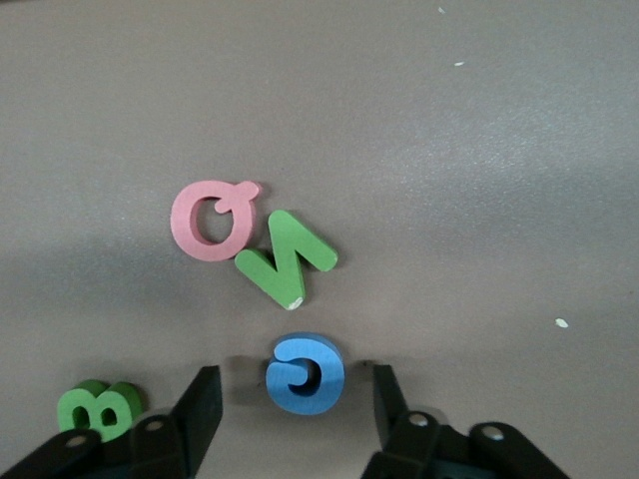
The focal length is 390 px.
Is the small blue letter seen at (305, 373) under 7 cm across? yes
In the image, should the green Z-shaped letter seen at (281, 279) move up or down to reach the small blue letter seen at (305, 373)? down
